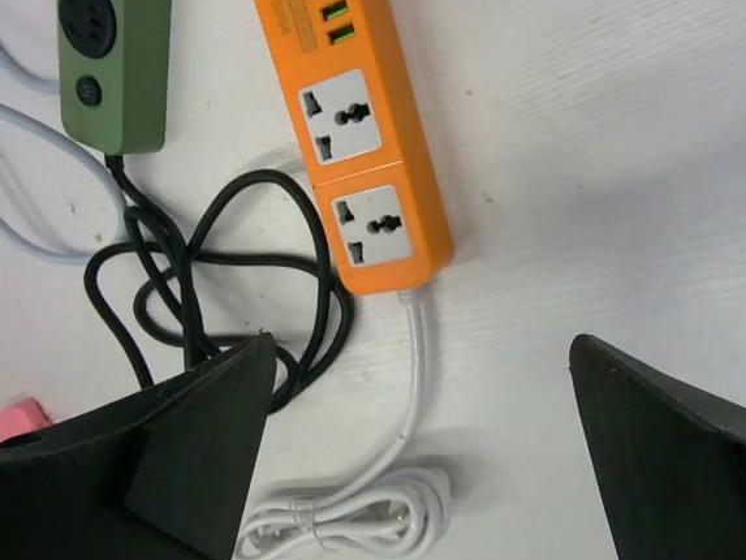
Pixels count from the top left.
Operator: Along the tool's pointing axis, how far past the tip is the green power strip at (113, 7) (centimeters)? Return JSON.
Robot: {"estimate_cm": 17.8}
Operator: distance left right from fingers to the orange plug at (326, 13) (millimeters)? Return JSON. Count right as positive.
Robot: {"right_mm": -39}
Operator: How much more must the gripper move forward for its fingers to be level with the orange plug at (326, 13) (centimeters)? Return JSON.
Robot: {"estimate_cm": 13.3}
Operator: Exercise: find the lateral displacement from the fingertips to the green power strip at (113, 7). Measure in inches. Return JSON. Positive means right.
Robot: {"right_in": -5.9}
